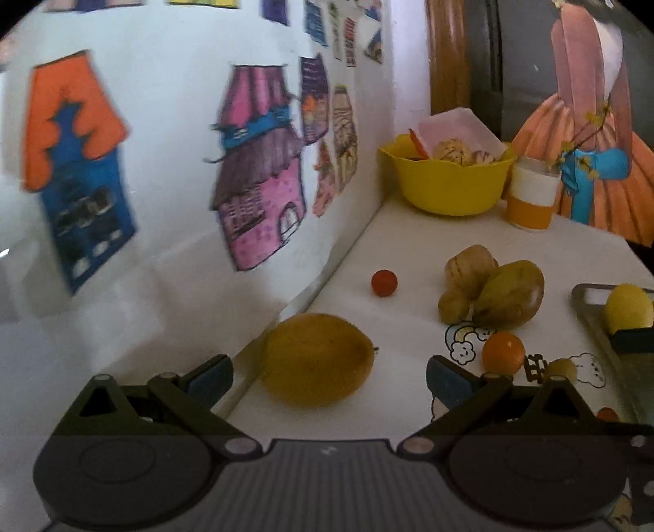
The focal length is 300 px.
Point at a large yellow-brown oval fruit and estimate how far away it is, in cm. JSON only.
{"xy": [319, 359], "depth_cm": 15.5}
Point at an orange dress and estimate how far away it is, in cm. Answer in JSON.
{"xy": [546, 128], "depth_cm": 53.7}
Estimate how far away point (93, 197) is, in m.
0.08
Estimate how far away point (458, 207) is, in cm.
38.9
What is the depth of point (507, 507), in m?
0.04
